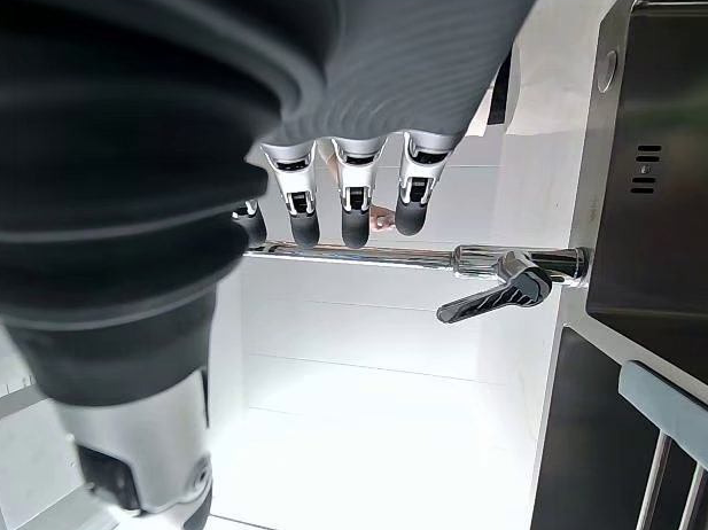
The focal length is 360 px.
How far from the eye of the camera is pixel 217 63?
0.169ft

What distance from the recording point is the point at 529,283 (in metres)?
0.354

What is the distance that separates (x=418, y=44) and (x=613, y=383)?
499 millimetres

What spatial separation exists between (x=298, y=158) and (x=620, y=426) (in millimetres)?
507

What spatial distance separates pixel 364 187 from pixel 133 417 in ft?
0.444

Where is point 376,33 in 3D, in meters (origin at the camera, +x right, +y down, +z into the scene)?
(0.004, -0.041, 0.067)

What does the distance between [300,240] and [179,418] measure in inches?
5.50

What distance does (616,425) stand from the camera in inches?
17.19

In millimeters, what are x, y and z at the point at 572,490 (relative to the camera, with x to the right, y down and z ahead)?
(283, 293, 467)

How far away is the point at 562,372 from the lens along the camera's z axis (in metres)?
0.448

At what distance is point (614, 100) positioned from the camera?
0.369 meters

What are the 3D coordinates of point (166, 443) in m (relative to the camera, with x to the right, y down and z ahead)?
(-0.034, 0.032, 0.063)

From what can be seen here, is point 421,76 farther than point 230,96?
Yes

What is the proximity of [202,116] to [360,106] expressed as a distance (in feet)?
0.144

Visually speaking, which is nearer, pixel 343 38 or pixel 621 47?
pixel 343 38

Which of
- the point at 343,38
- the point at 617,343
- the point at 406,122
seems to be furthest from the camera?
the point at 617,343

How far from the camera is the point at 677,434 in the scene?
0.235 meters

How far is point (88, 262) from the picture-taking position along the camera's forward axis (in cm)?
4.7

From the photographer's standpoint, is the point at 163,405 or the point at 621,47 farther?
the point at 621,47

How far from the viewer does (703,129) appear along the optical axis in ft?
1.143

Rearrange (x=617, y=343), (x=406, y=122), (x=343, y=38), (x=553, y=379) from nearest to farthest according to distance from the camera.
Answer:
(x=343, y=38) < (x=406, y=122) < (x=617, y=343) < (x=553, y=379)

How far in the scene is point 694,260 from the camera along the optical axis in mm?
363

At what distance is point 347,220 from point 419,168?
5.4cm
